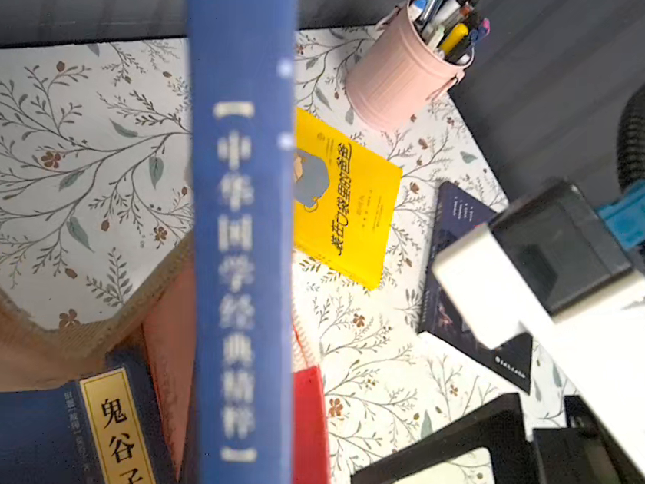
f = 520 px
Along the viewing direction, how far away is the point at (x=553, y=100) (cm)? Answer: 71.6 centimetres, roughly.
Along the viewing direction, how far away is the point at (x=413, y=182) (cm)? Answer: 66.2 centimetres, roughly.
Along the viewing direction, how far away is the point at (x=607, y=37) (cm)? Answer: 66.1 centimetres, roughly.
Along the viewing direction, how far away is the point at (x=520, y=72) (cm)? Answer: 73.7 centimetres, roughly.
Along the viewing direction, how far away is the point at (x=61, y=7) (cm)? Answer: 44.2 centimetres, roughly.
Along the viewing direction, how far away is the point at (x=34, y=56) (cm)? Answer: 43.3 centimetres, roughly.
